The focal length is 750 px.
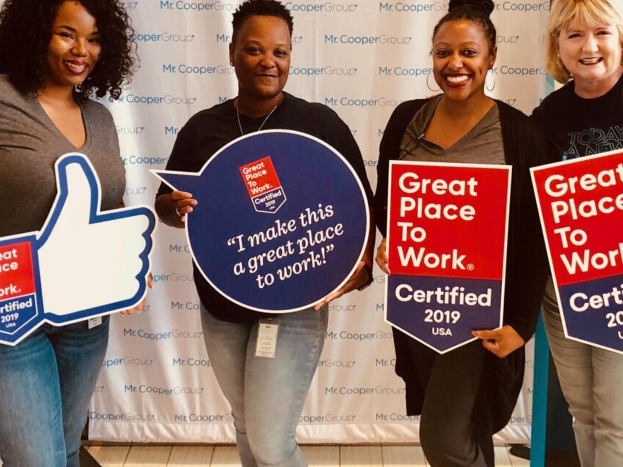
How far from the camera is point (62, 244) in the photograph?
1806 millimetres

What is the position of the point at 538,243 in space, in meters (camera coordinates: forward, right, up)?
(1.83, 0.55, -0.02)

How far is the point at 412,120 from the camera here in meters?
1.86

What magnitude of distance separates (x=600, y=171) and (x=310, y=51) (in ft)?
3.97

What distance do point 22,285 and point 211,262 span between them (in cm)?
45

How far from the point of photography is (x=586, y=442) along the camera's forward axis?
2.03 metres

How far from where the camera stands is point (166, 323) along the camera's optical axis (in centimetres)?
286

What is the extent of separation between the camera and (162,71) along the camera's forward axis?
2.66 meters

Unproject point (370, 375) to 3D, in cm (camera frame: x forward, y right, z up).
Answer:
(290, 23, -55)

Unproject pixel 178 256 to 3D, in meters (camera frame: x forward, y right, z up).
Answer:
(2.78, -0.49, -0.09)

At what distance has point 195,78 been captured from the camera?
8.73 feet

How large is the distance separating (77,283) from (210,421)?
1295mm

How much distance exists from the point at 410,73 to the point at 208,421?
154cm

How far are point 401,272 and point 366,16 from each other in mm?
1127

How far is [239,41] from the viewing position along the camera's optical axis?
1852 mm

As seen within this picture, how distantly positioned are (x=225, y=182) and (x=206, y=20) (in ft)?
3.22

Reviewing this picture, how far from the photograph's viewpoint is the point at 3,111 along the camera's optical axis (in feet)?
5.56

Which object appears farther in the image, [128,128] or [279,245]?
[128,128]

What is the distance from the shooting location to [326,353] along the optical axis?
2.88 metres

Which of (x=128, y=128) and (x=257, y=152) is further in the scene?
(x=128, y=128)
